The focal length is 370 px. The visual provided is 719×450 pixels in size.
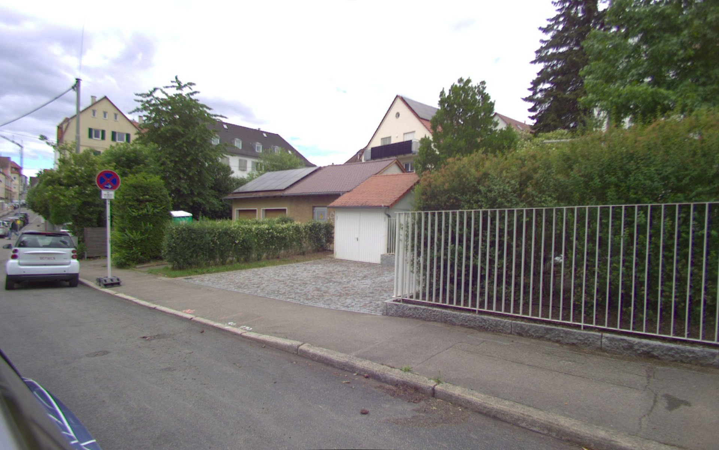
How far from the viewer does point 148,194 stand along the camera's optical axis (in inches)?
584

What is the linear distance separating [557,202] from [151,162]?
25793mm

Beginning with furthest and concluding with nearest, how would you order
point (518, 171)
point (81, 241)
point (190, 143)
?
point (190, 143), point (81, 241), point (518, 171)

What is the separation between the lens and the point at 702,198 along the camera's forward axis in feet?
12.8

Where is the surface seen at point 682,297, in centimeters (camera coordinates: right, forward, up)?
(348, 396, -76)

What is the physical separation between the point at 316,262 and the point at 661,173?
12.5 metres

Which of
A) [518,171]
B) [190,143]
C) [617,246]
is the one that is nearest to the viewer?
[617,246]

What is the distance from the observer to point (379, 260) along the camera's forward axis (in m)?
15.6

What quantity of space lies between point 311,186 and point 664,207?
1766cm

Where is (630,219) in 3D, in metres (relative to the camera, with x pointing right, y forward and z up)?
(3.30, 4.45, 0.05)

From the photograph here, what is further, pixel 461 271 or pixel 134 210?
pixel 134 210

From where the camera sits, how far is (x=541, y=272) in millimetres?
5353

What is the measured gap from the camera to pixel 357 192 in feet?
57.6

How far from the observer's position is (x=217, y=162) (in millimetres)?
31338

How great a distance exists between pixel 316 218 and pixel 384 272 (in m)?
6.49

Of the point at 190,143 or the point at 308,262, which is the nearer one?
the point at 308,262

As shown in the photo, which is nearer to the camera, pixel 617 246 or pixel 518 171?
pixel 617 246

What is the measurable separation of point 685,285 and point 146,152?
27.0 m

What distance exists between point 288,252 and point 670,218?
1429cm

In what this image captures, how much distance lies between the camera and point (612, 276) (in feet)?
15.0

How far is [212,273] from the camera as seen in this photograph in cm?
1235

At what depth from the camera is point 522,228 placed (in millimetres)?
5132

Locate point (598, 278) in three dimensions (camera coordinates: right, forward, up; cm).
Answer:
(304, 465, -66)
